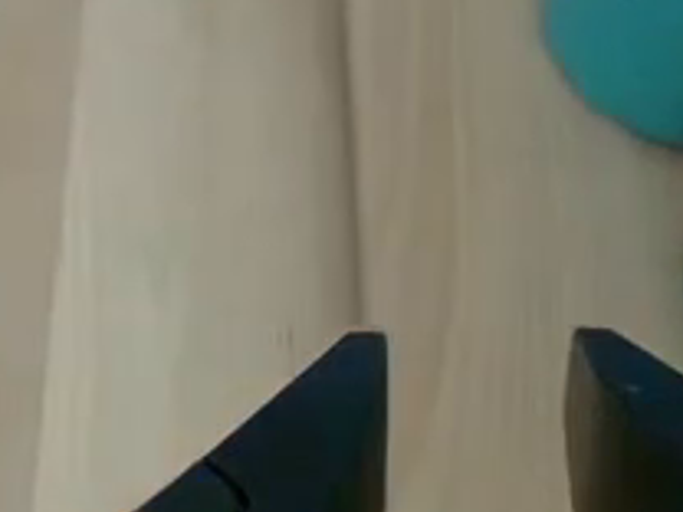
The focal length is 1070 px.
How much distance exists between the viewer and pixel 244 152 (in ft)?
1.197

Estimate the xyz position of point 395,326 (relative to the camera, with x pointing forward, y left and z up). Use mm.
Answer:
(302, -16, -20)

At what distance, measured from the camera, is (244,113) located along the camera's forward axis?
1.216ft

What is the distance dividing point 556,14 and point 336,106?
0.283 ft

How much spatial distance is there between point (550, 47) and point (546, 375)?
0.367 ft

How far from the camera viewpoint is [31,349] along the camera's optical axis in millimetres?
327

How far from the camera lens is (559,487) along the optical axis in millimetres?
291

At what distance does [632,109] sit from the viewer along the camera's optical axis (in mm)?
329

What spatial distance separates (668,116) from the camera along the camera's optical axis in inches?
12.76

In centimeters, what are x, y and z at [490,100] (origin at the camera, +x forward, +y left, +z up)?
(33.8, -4.8, 5.0)

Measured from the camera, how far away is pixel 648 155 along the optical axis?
340 mm

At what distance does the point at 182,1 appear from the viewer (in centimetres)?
38.4

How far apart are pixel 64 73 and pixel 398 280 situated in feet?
0.472

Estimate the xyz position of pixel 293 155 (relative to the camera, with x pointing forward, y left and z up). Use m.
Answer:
(0.367, 0.016, 0.035)

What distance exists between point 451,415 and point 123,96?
0.527 feet

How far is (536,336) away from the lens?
308 millimetres

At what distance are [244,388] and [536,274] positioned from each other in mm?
96

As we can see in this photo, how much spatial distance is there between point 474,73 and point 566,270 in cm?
7.1
